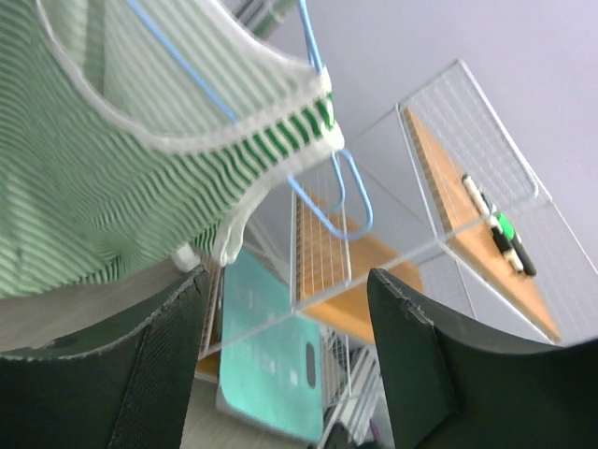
Is the point at 256,226 nearer than 130 cm to the camera or not?
Yes

Camera distance of the point at 300,366 in centimetres?
65.0

Say whether the point at 31,318 is located less than 30 cm from the camera that shot this.
No

Can you see whether the point at 204,402 or the point at 281,241 is farther from the camera?
point at 281,241

what is distance of the point at 543,408 to the camera
[centimetres]
5.0

Compute the depth of the point at 392,398 in camera coordinates. [centimetres]
11.1

